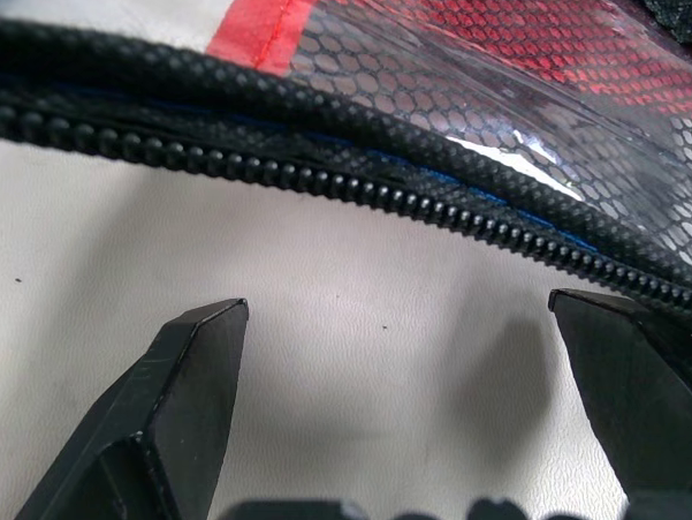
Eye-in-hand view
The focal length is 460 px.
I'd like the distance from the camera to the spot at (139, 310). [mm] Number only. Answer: 103
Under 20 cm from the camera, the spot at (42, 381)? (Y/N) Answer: Y
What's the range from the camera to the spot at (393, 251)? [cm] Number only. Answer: 11.3
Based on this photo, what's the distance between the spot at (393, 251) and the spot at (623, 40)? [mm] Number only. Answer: 110
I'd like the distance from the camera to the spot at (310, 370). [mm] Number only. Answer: 103
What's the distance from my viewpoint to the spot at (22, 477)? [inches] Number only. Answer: 3.5
